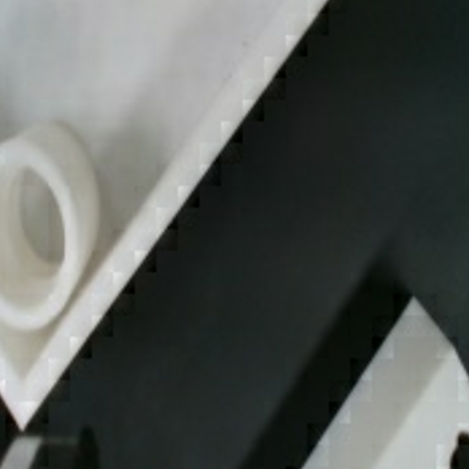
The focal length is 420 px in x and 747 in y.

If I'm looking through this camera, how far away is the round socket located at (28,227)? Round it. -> The depth is 0.16m.
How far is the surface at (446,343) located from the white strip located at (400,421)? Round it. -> The distance is about 0.02m.
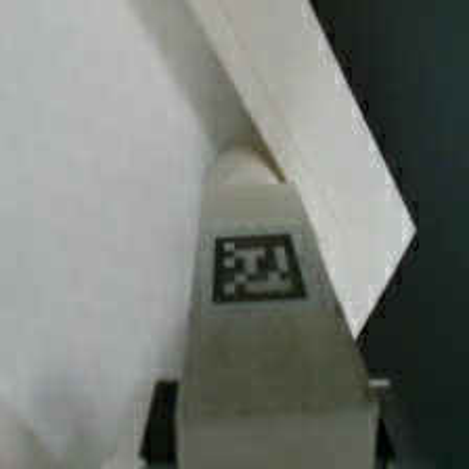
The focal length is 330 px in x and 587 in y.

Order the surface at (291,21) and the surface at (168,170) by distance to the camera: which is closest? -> The surface at (291,21) is the nearer one.
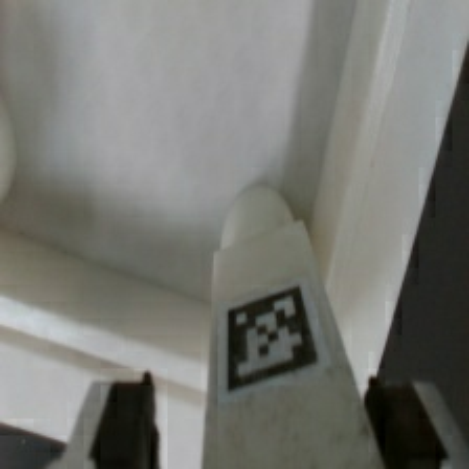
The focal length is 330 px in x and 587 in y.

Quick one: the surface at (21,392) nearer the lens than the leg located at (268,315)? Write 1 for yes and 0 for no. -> 0
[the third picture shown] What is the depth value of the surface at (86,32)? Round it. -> 0.12m.
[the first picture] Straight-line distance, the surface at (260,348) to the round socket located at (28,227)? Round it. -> approx 0.09m
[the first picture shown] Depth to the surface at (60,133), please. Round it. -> I'd estimate 0.15m.
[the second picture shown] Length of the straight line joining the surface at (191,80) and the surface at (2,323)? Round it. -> approx 0.10m
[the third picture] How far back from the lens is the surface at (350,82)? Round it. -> Looks like 0.12m.
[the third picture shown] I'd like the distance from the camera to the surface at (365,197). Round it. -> Approximately 0.11m.
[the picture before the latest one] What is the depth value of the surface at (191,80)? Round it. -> Its depth is about 0.13m.
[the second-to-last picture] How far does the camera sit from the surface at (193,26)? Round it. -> I'd estimate 0.13m.
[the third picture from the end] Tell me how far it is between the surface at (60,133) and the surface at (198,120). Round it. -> Around 0.05m.
